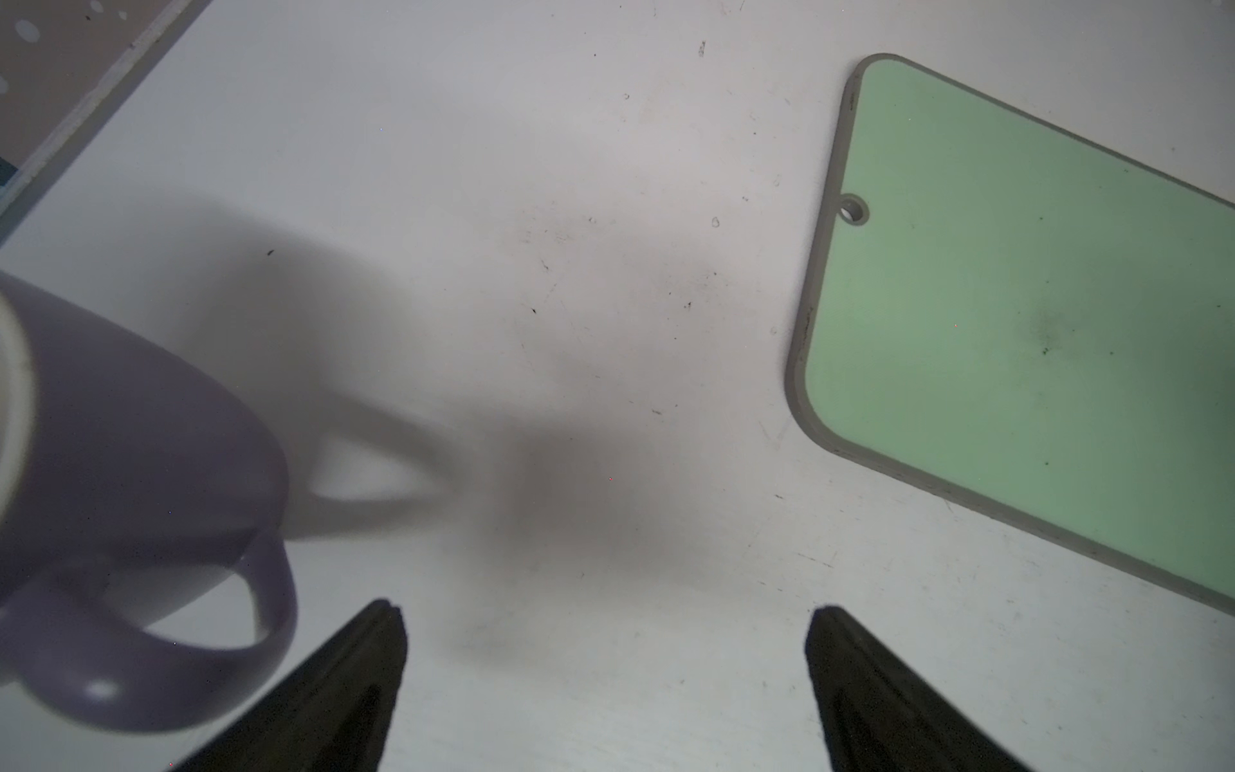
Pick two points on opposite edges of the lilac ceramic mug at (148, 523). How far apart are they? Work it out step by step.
Physical span ~ 8.3 cm
Edge pixels: (148, 341), (148, 730)
Span in pixels = 730 - 341 = 389 px
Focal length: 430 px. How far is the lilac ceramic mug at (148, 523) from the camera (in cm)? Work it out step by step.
Depth = focal length * physical span / span in pixels = 430 * 8.3 / 389 = 9.2 cm
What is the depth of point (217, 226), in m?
0.188
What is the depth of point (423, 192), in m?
0.205
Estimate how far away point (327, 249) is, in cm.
19.2
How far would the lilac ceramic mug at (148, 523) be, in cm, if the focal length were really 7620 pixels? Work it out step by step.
Depth = focal length * physical span / span in pixels = 7620 * 8.3 / 389 = 162.6 cm
